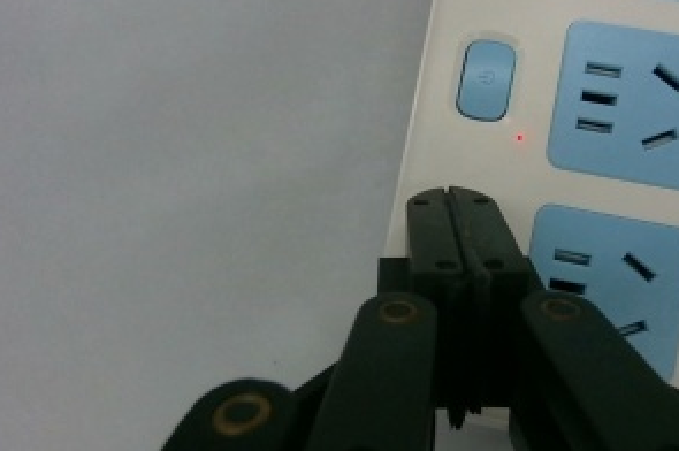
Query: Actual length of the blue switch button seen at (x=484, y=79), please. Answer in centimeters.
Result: 1.7 centimeters
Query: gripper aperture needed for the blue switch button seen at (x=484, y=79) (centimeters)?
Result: 1.1 centimeters
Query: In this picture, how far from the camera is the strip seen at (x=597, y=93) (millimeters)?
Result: 111 millimeters
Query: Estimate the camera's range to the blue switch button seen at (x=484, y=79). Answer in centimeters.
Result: 11.3 centimeters
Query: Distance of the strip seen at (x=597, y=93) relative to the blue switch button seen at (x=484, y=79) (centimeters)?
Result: 2.5 centimeters
